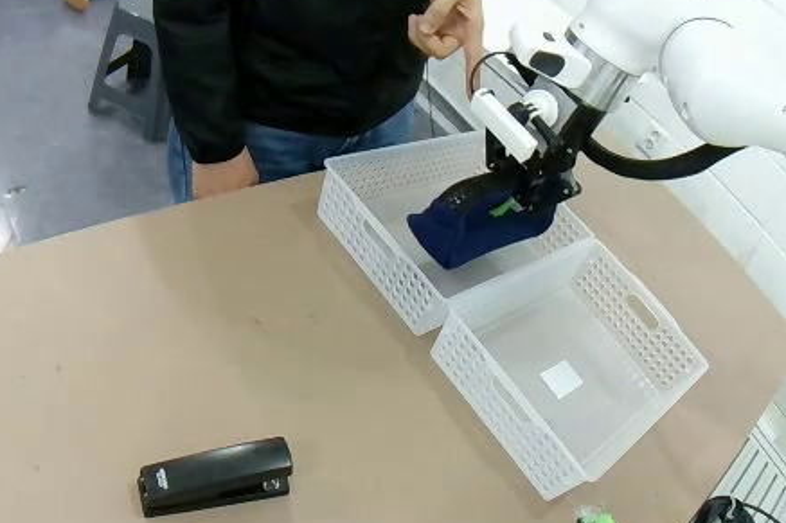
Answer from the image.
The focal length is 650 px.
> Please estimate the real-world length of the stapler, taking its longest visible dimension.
The estimated length of the stapler is 116 mm.
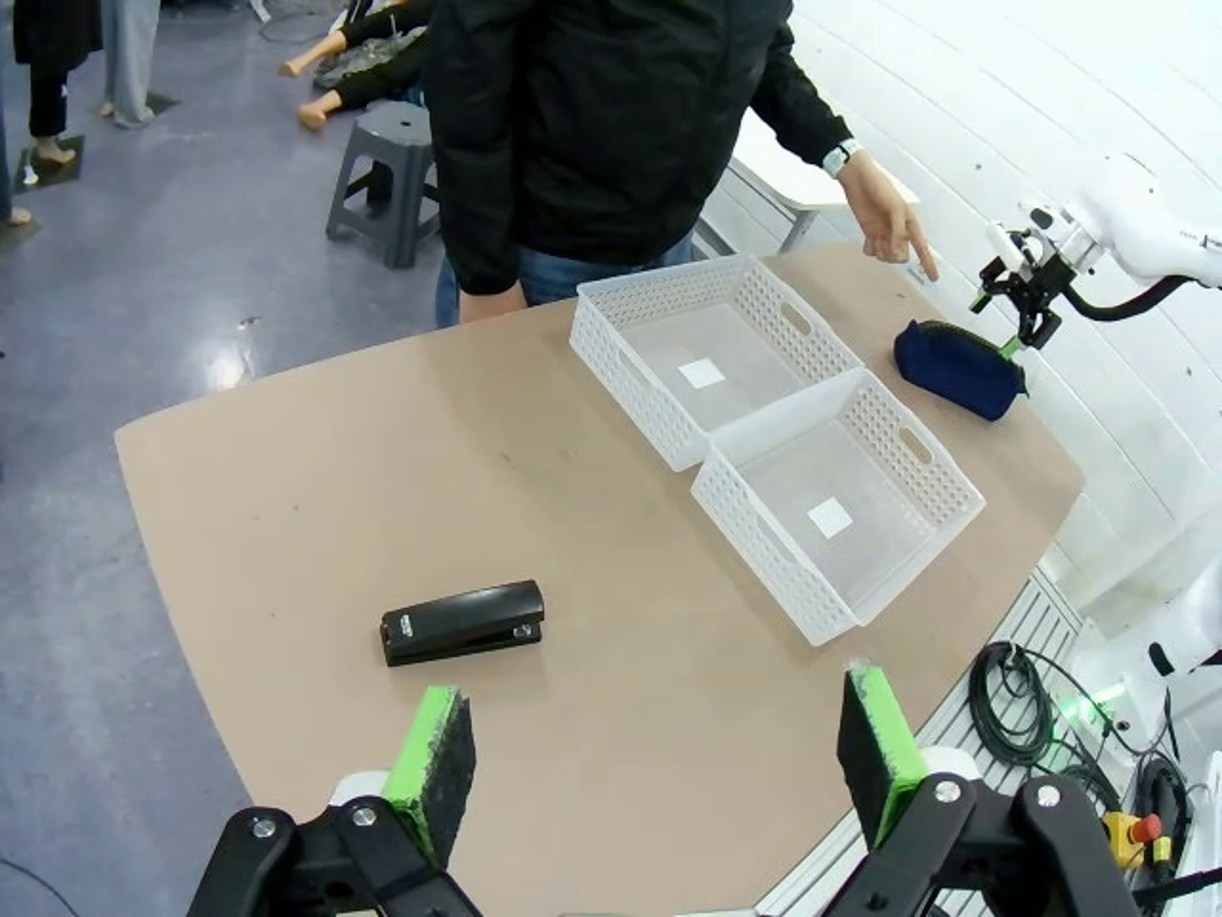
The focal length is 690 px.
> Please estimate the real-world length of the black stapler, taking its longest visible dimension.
The estimated length of the black stapler is 116 mm.
